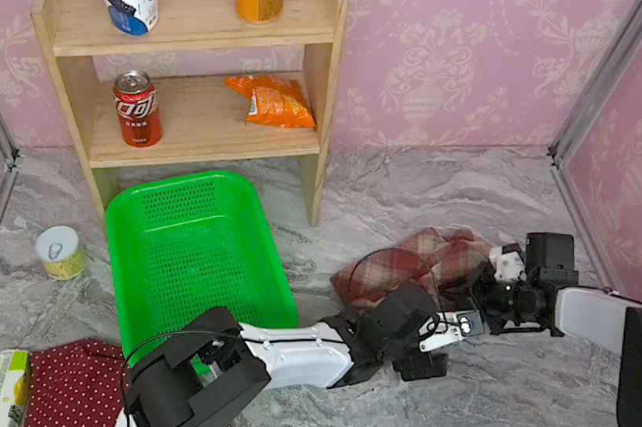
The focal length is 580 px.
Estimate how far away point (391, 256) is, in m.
1.031
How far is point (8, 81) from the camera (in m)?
1.127
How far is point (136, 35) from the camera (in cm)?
76.2
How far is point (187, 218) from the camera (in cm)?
110.4
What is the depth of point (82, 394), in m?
0.836
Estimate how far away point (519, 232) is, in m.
1.100
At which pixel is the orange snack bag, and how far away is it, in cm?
(274, 101), 91.9 cm
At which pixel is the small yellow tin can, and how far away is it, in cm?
(61, 252), 100.3 cm
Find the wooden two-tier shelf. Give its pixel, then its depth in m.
(161, 65), 1.098 m
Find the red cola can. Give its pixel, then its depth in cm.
(135, 95), 86.2 cm
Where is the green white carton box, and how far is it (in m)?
(1, 410), 0.840 m
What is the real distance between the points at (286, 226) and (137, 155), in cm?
32.5
